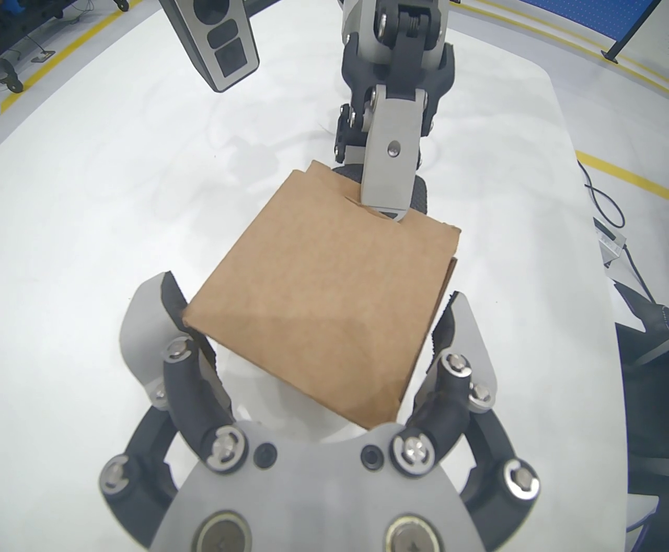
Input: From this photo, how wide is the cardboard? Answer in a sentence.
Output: The breadth of the cardboard is about 3.4 inches.
